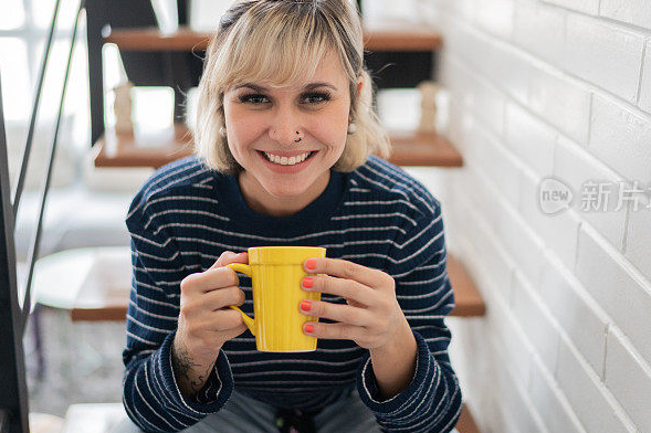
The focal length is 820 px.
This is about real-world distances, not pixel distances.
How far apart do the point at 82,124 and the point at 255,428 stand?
13.0 ft

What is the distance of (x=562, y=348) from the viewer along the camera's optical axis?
131cm

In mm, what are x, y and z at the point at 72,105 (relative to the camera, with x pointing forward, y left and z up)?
(5143, 1580, 695)

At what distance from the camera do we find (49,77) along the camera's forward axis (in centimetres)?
542

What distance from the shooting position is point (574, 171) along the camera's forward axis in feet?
4.02

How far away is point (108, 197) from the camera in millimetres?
4642

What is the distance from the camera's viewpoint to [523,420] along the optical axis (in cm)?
154

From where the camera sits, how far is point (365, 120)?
1.40 metres

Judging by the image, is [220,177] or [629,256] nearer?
[629,256]

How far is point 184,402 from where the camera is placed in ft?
4.02

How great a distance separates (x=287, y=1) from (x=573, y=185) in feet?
1.67

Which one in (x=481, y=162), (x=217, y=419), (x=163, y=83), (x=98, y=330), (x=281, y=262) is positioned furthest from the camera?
(x=98, y=330)

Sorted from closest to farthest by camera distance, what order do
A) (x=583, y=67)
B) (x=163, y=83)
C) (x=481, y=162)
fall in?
(x=583, y=67) < (x=481, y=162) < (x=163, y=83)

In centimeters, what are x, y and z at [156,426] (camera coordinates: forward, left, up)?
(129, 26, -33)

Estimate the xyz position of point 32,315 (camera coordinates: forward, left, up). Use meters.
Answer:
(3.56, 1.26, -0.42)

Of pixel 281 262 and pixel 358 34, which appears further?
pixel 358 34

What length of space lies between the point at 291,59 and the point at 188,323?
1.29ft

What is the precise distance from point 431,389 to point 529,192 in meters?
0.43

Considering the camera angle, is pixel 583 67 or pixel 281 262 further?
pixel 583 67

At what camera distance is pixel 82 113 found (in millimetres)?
5104

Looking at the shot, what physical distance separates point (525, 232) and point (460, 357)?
0.71 meters

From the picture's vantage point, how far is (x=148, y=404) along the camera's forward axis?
1.26 metres

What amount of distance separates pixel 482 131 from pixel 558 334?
592mm
